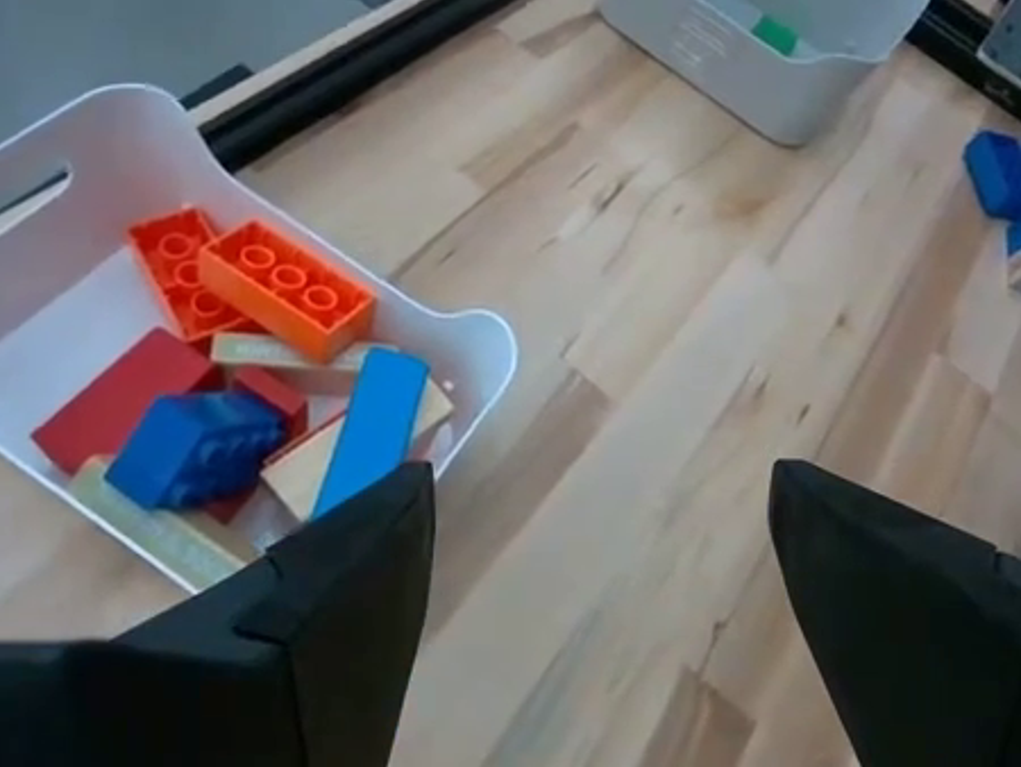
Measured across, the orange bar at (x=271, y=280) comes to 0.037 m.
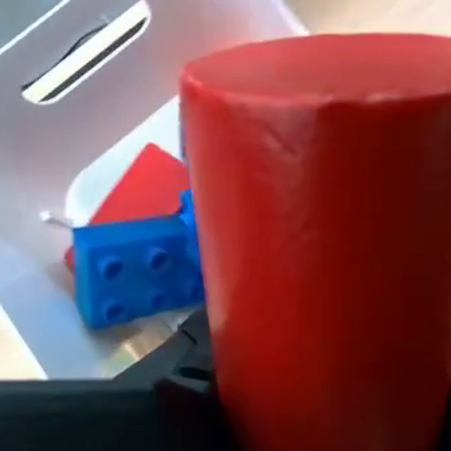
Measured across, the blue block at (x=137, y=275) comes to 0.040 m.
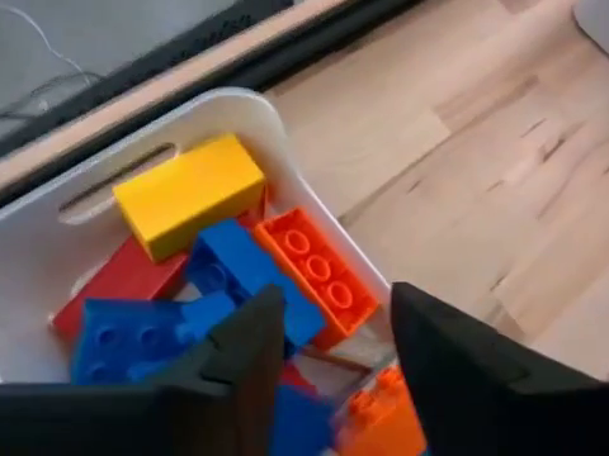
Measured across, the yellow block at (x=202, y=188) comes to 0.033 m.
